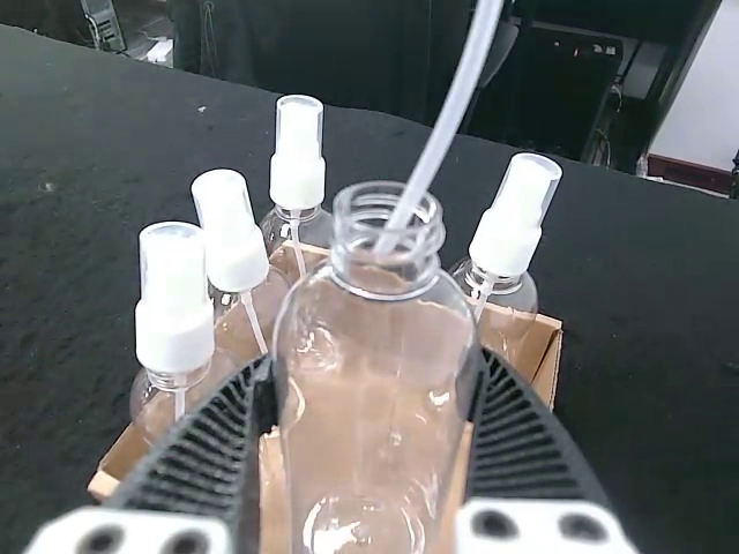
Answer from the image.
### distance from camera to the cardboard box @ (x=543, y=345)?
About 24.5 cm

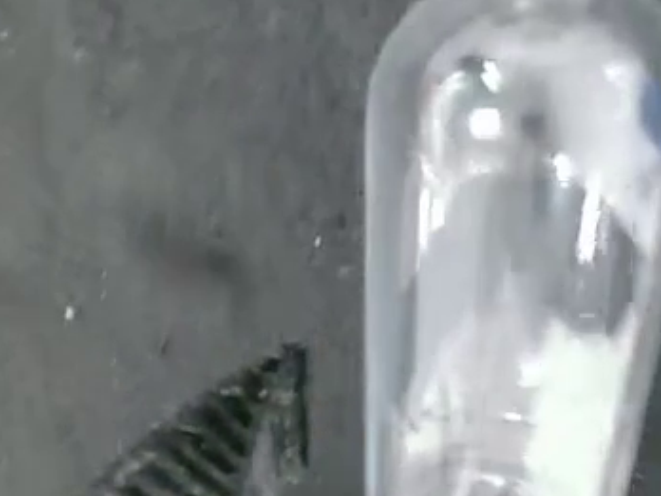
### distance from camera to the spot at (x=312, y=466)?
About 17.2 cm

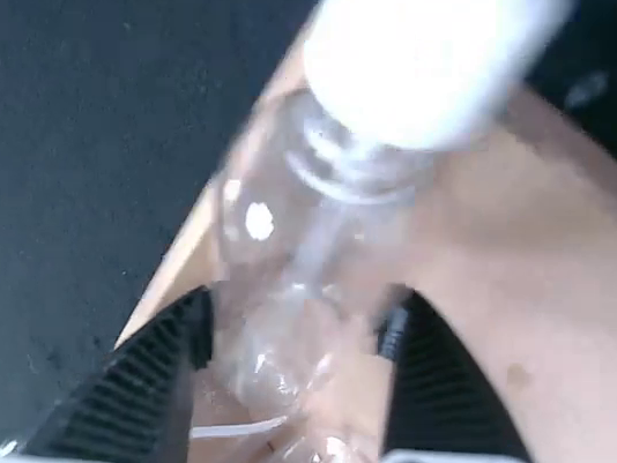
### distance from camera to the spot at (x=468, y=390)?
About 9.8 cm

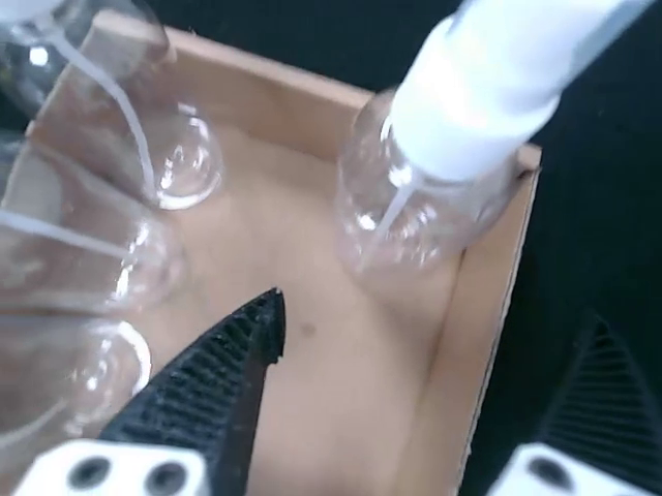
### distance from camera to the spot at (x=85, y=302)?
About 18.7 cm

